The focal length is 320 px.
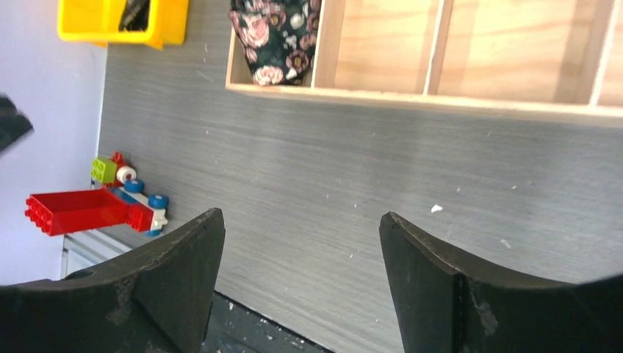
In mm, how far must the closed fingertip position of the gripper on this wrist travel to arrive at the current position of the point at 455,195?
206

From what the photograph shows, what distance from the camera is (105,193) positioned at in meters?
0.479

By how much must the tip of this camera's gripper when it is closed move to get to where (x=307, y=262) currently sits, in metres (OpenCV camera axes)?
(0.003, 0.079, 0.229)

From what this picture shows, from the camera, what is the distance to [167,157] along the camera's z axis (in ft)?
1.607

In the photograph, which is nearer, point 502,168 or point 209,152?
point 502,168

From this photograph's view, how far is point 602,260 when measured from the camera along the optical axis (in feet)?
0.819

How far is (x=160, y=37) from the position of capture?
1.403 feet

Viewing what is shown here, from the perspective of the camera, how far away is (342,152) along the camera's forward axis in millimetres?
352

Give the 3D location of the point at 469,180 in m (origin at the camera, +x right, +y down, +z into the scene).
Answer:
(0.150, 0.000, 0.293)

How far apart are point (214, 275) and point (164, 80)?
17.38 inches

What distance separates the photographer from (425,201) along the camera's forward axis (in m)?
0.312

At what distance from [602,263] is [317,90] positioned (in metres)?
0.278

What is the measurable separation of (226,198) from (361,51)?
0.830ft

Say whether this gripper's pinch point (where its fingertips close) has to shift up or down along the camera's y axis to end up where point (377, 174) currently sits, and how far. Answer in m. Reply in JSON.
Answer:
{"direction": "up", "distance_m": 0.024}

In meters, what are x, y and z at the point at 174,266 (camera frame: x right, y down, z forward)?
(-0.040, 0.026, 0.095)

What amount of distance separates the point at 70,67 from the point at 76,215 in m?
0.318

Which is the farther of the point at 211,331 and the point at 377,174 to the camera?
the point at 211,331

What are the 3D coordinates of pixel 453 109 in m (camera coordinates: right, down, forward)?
(0.131, -0.063, 0.283)

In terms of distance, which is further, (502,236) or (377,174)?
(377,174)

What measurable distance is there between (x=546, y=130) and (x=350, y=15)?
0.717 feet

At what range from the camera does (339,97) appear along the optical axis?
0.303 m

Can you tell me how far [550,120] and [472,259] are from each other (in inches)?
9.54

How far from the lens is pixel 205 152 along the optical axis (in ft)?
1.483

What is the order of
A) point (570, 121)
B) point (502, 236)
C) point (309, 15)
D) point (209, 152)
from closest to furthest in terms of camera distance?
point (570, 121), point (502, 236), point (309, 15), point (209, 152)

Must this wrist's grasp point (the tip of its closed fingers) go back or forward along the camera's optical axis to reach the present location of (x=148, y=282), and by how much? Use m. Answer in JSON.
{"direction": "back", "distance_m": 0.069}

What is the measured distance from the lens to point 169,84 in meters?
0.483

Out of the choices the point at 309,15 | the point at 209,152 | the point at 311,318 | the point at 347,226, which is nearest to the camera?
the point at 309,15
